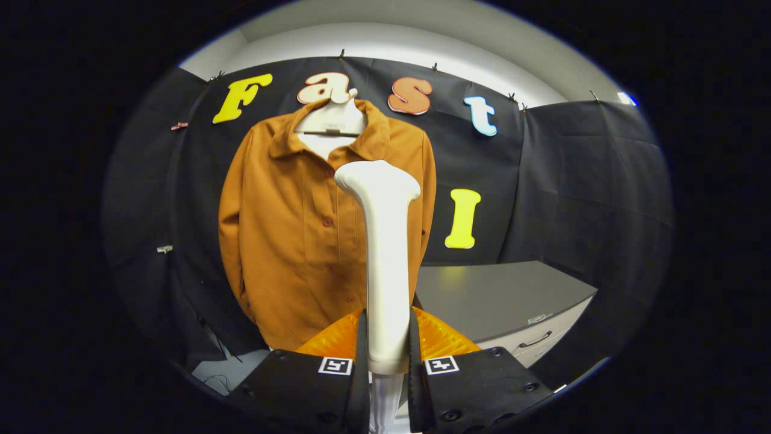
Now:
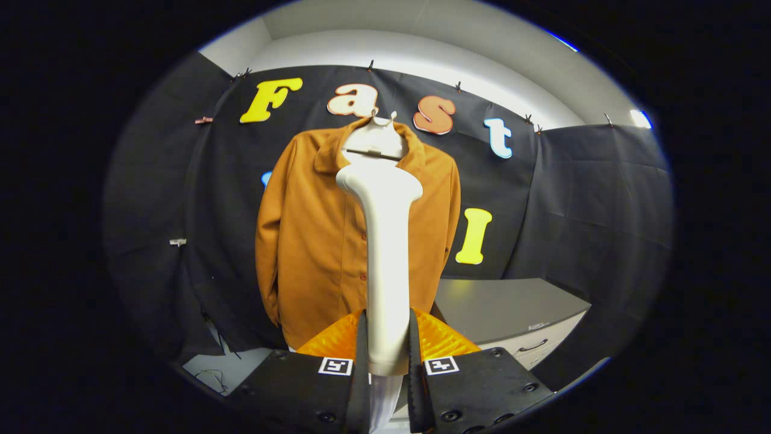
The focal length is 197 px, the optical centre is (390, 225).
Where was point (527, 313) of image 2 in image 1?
[526, 302]
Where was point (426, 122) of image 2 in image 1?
[402, 103]
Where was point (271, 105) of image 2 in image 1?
[242, 102]
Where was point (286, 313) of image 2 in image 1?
[257, 311]
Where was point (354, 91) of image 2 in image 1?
[324, 80]
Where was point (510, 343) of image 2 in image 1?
[510, 339]
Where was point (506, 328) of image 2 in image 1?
[506, 324]
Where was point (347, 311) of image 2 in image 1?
[319, 307]
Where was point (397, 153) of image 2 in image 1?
[358, 129]
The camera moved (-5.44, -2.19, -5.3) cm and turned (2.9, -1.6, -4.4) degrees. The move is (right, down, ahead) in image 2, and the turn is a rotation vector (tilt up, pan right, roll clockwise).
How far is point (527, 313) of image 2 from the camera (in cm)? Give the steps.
In image 1: (526, 302)
Lens distortion: too large to triangulate
Depth ≈ 35.1 cm
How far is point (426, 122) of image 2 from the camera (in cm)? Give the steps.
In image 1: (402, 103)
Lens distortion: too large to triangulate
Depth ≈ 79.1 cm
